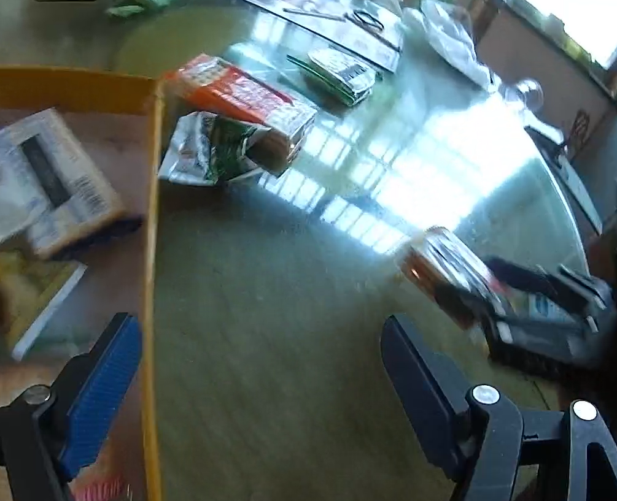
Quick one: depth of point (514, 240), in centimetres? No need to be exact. about 40 centimetres
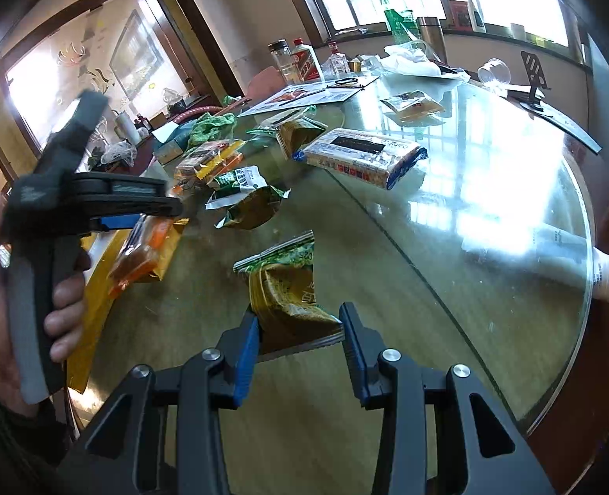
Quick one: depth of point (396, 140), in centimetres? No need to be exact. about 19 centimetres
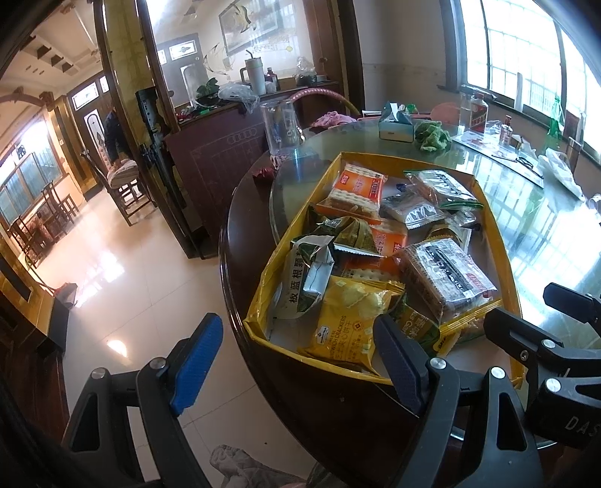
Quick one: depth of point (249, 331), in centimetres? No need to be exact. about 15 centimetres
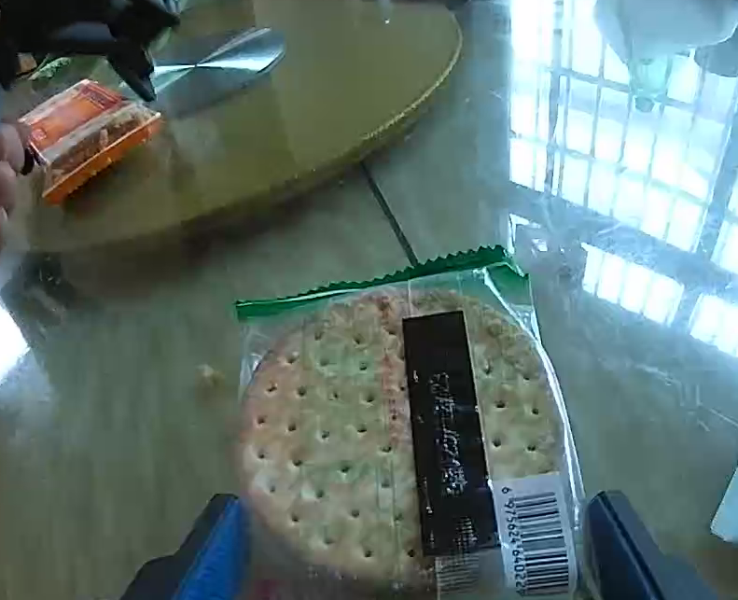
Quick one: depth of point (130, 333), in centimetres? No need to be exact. about 22 centimetres
